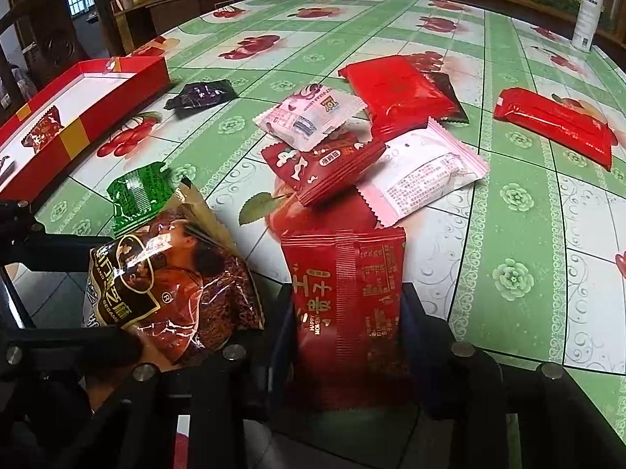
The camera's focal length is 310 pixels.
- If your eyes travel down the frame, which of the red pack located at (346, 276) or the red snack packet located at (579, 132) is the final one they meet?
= the red pack
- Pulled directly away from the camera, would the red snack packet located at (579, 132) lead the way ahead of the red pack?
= yes
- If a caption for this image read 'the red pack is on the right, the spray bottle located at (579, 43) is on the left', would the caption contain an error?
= yes
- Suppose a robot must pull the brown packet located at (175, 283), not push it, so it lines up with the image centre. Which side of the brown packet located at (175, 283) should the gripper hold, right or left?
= right
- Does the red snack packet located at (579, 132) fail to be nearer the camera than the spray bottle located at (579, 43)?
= no
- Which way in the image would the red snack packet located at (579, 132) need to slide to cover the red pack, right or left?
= left
